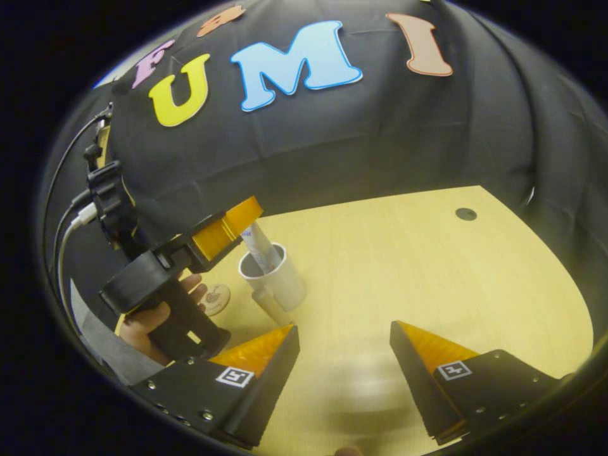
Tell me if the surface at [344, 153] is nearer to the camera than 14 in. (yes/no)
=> No
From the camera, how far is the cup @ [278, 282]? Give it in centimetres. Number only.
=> 27.1
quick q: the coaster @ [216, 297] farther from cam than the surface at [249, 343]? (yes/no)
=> Yes
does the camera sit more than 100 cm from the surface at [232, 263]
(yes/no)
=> No
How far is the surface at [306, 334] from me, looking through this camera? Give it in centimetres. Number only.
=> 26.3
